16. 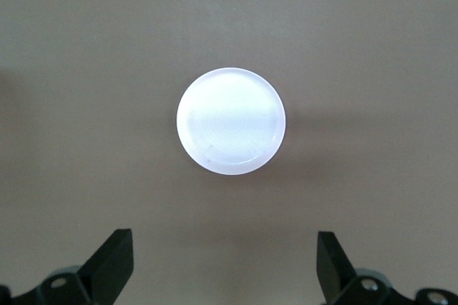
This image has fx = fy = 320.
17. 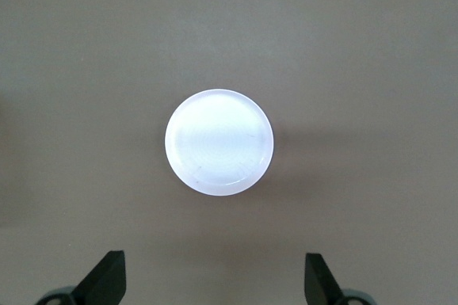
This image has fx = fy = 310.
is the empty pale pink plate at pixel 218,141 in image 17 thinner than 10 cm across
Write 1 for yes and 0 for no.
0

